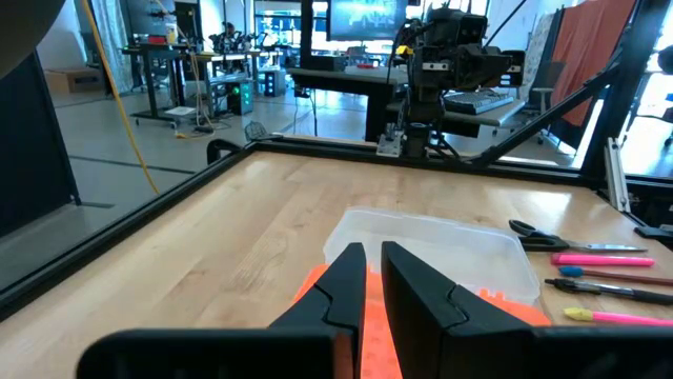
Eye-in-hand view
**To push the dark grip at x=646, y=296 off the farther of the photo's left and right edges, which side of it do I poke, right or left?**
Right

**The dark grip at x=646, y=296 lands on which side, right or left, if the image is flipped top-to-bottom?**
Right

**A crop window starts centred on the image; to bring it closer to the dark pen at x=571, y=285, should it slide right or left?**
Right

